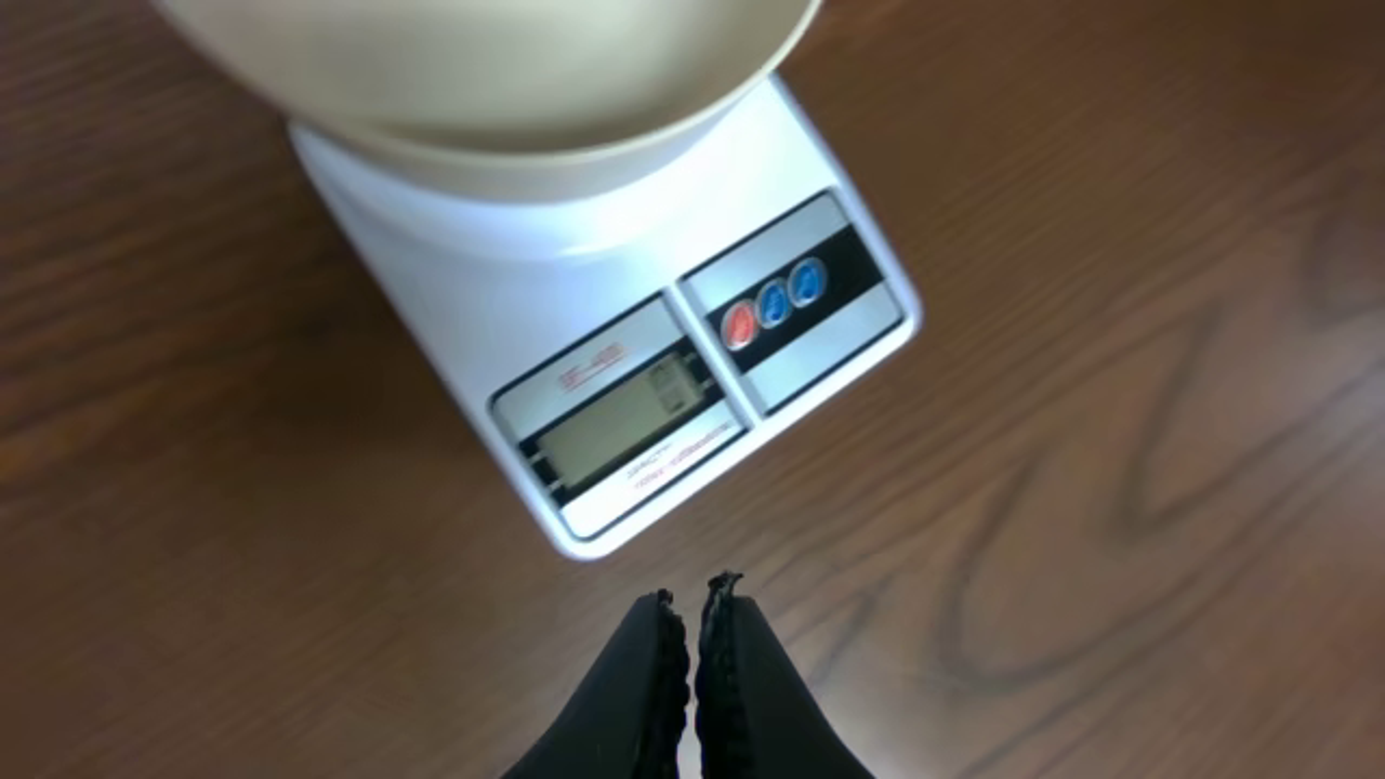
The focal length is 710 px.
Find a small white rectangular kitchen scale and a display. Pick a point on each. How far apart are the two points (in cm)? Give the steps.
Small white rectangular kitchen scale: pixel (632, 358), depth ≈ 22.6 cm
Display: pixel (656, 397), depth ≈ 22.8 cm
Gap across the image ≈ 1.5 cm
Depth gap = 22.8 - 22.6 = 0.2 cm
Straight-line distance = √(gap across the image² + depth gap²) = √(1.5² + 0.2²) = 1.5 cm
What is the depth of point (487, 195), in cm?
18.0
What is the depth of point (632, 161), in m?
0.160
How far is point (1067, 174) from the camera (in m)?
0.294
